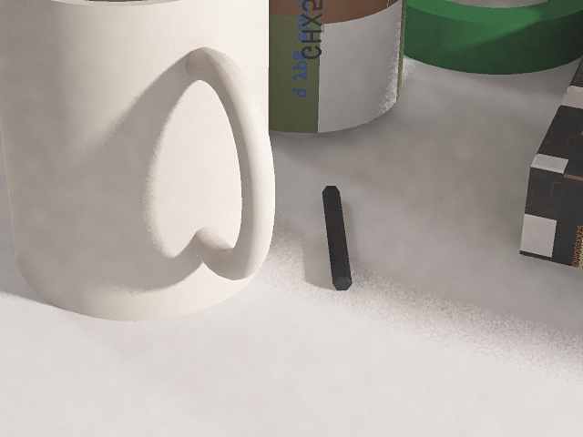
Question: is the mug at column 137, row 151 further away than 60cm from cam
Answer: no

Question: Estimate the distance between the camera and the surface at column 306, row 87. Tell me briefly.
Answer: Maybe 55.0cm.

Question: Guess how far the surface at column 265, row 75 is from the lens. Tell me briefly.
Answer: About 46.2cm.

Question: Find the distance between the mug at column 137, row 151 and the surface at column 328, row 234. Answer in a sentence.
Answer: It comes to 9.7cm.

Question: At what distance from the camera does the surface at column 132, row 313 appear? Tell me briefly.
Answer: Looks like 47.1cm.

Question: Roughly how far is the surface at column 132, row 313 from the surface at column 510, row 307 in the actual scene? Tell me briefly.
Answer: Estimated: 12.5cm.

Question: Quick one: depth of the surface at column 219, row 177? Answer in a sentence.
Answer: I'd estimate 45.4cm.

